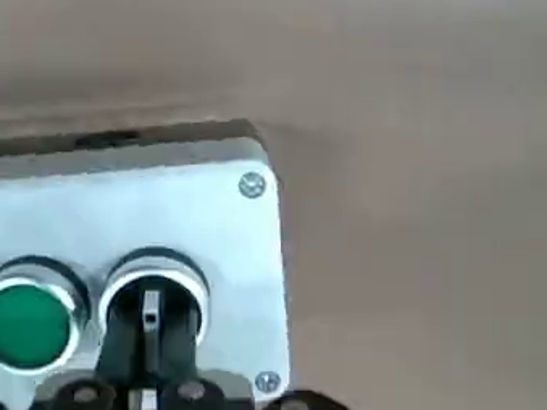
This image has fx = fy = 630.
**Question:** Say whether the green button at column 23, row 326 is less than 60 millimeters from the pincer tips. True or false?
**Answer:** true

